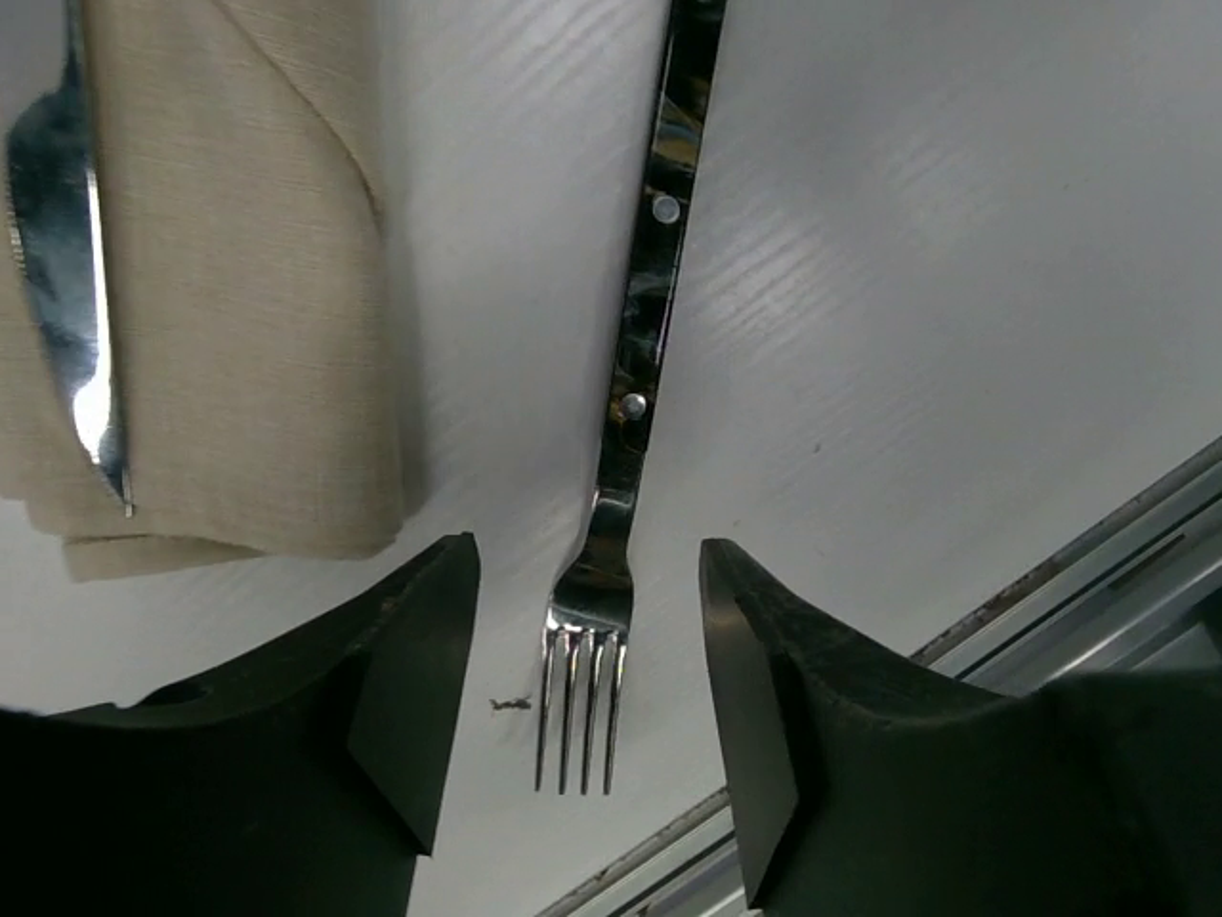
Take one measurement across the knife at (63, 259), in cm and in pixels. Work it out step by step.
True size ≈ 1.6 cm
Opposite edges: (20, 264), (103, 256)
Size in the image = sqrt((103 - 20)^2 + (264 - 256)^2) = 83 px
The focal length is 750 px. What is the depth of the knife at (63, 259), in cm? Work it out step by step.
Distance from the camera = focal length * true size / size in the image = 750 * 1.6 / 83 = 14.5 cm
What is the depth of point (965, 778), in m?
0.043
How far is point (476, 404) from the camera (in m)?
0.187
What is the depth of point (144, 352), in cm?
15.8
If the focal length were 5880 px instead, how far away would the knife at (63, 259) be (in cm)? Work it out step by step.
Distance from the camera = focal length * true size / size in the image = 5880 * 1.6 / 83 = 113.3 cm
